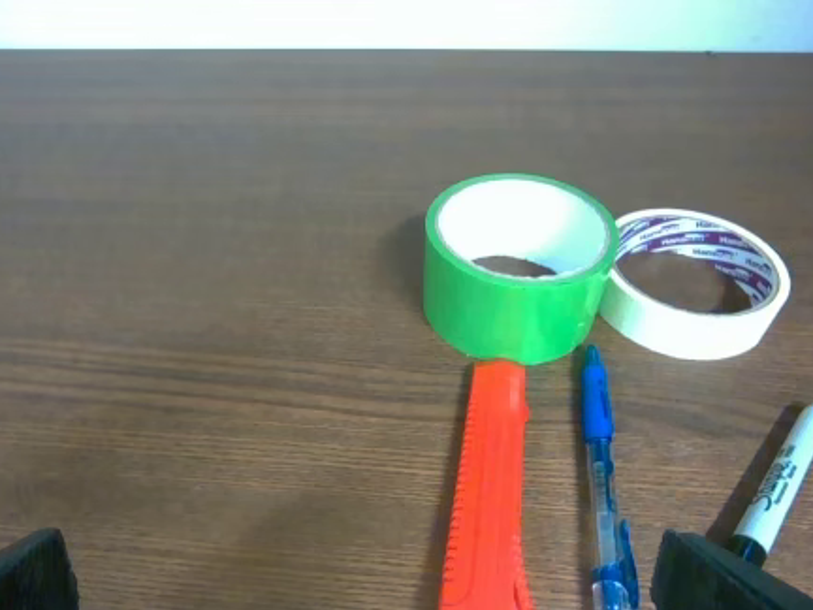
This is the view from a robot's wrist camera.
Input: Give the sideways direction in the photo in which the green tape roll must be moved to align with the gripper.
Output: left
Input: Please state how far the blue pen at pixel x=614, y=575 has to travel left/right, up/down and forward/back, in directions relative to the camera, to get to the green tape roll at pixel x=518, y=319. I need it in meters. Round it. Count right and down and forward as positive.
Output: [-0.02, -0.09, +0.06]
